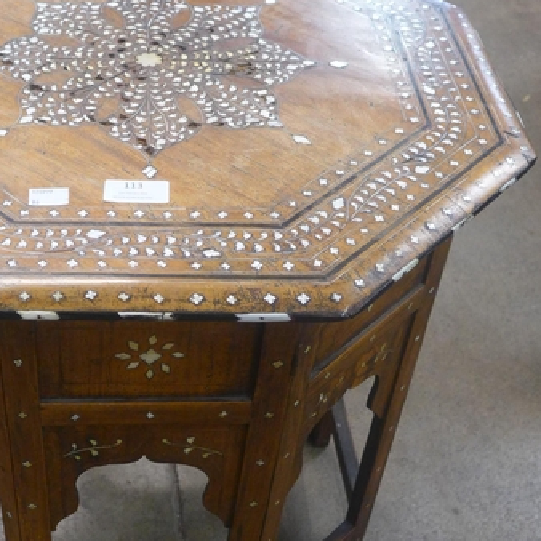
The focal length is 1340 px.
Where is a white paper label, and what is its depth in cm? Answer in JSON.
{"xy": [136, 191], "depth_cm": 107.1}
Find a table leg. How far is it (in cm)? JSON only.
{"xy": [26, 495], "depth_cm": 117.0}
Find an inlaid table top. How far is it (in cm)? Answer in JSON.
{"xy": [140, 125], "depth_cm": 113.8}
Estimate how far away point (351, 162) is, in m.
1.10
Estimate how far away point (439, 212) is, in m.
1.05
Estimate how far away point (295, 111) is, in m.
1.16
